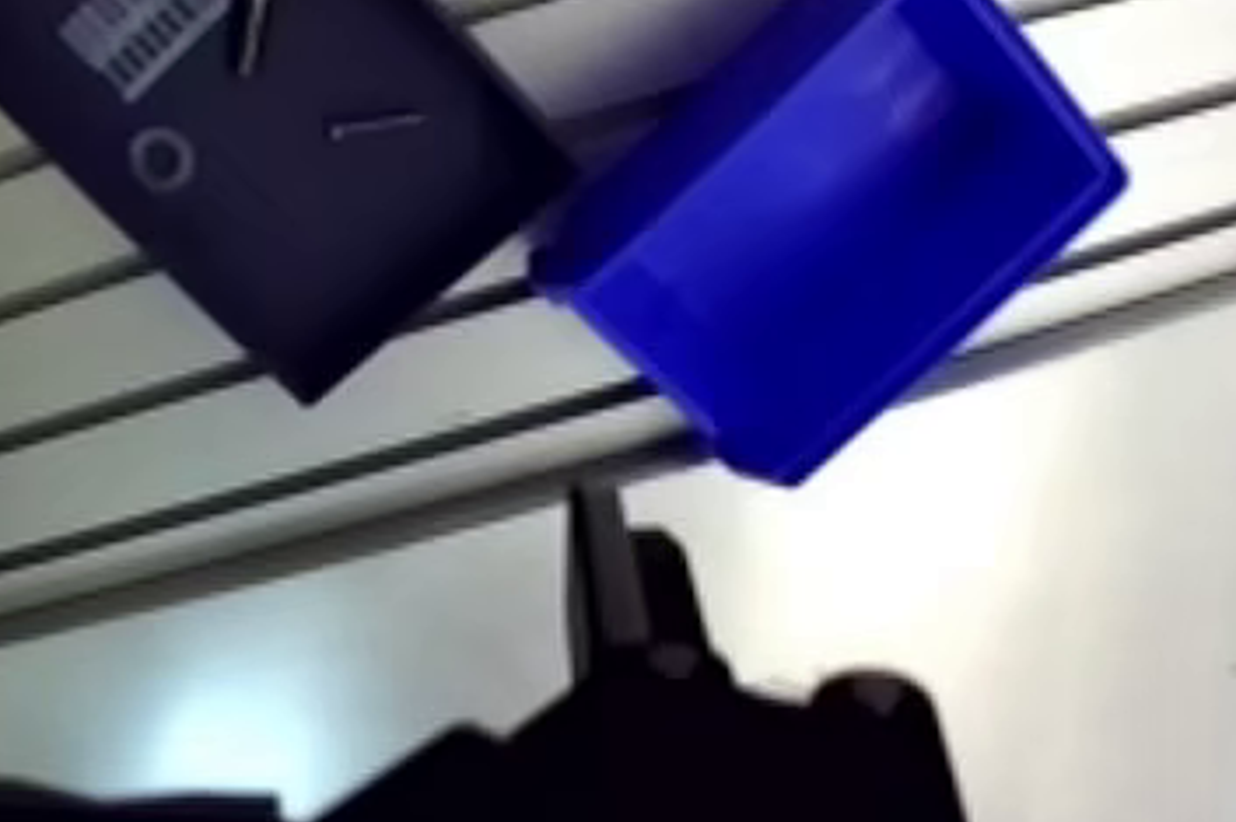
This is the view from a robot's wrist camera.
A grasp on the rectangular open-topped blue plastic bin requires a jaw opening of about 117mm.
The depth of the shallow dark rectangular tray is 459mm.
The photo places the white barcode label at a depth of 427mm.
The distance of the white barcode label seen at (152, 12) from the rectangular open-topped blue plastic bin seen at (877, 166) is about 256mm.
